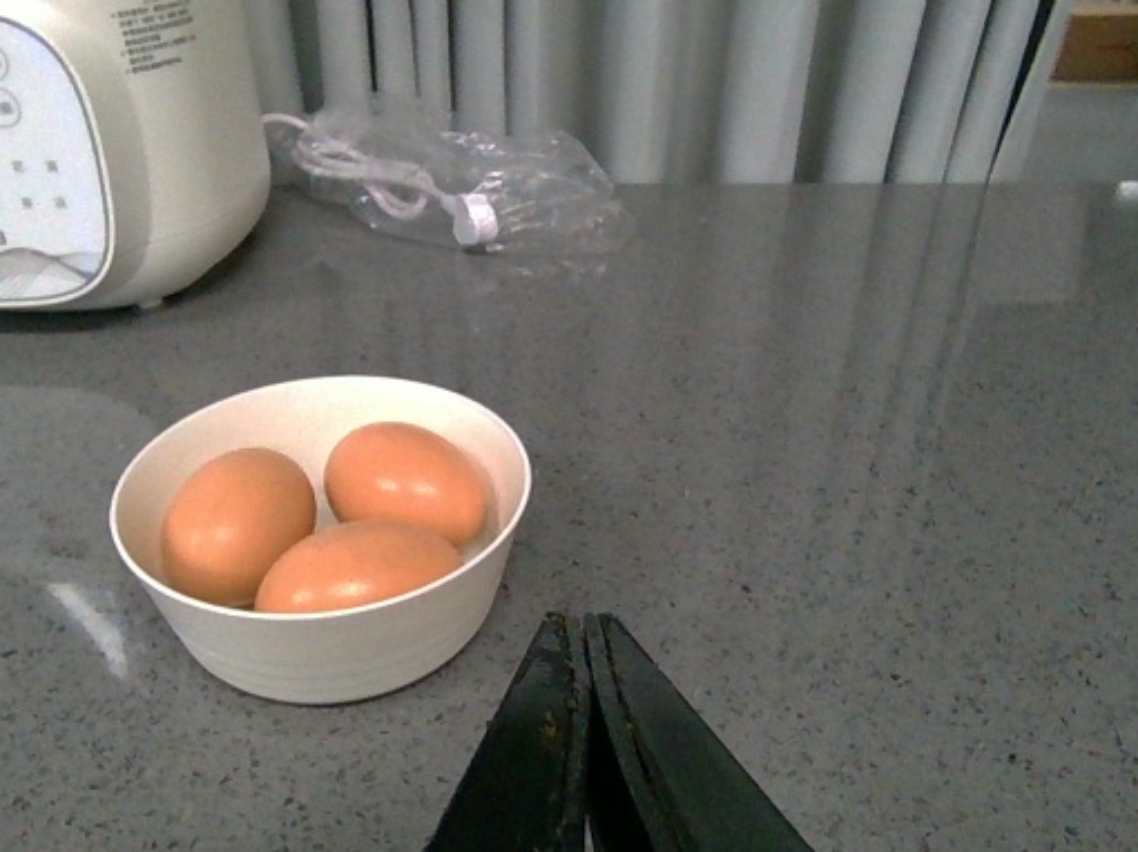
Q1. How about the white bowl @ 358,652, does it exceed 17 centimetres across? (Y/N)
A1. N.

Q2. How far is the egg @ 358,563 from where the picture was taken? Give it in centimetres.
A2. Maybe 22.5 centimetres.

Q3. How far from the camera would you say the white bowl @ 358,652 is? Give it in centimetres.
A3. About 21.9 centimetres.

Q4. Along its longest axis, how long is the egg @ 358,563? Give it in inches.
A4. I'd guess 1.9 inches.

